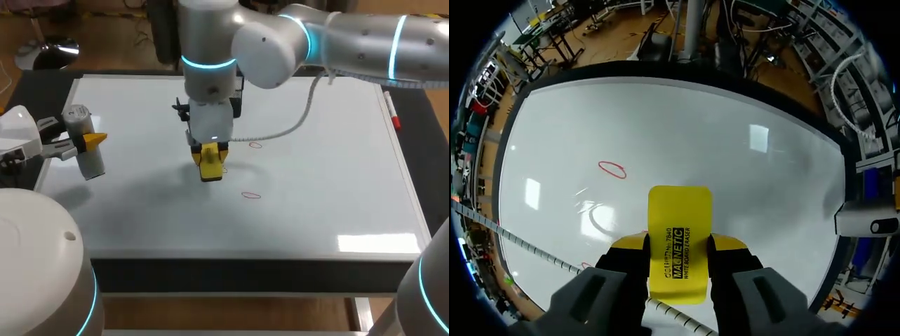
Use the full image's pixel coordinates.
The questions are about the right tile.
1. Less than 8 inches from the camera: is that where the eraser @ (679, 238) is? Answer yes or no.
Yes.
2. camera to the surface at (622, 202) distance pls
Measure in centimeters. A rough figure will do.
17
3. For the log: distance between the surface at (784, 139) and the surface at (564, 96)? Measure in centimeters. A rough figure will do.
41
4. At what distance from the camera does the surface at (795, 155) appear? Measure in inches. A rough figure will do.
7
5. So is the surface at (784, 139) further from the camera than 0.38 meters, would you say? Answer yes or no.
No.
